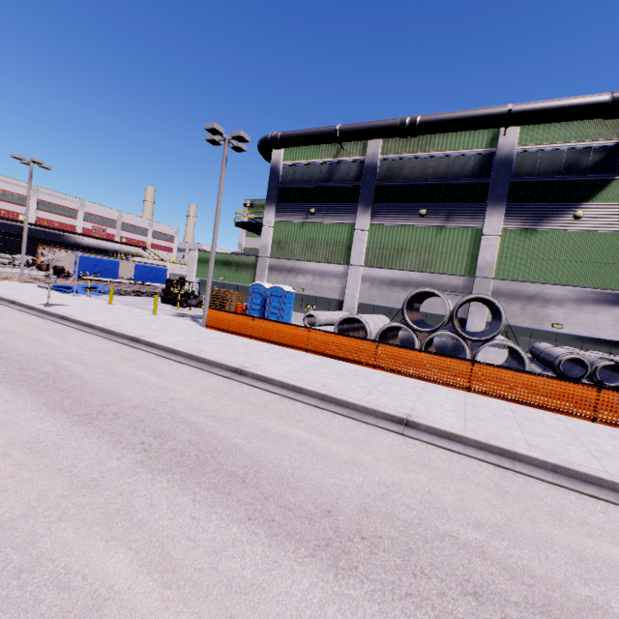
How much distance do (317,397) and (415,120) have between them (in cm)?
1832

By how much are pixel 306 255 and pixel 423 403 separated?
17.1 m

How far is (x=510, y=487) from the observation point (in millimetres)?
5426

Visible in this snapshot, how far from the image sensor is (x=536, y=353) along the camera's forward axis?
51.0 feet

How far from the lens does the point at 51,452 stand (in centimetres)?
460

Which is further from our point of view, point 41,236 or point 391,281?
point 41,236

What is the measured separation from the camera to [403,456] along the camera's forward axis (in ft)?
19.8

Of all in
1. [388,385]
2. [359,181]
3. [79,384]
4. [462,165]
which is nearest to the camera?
[79,384]

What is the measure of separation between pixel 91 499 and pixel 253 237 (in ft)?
146

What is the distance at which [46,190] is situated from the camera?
59156 millimetres

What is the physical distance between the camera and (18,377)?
280 inches

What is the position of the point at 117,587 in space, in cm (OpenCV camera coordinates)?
(-174, 252, 280)

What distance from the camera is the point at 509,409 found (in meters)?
9.27

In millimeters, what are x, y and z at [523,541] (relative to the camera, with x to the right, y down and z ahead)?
(2874, 3108, 4152)

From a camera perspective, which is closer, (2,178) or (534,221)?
(534,221)

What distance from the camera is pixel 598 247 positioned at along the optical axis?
1625 cm

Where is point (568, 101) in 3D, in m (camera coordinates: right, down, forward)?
(13.01, -10.48, 15.56)

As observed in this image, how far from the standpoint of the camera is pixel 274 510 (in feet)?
13.3

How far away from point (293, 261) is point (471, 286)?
12663mm

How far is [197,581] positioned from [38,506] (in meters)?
2.18

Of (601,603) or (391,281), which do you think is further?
(391,281)

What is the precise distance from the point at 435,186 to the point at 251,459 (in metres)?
20.1

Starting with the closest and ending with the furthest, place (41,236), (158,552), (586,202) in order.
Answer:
(158,552)
(586,202)
(41,236)
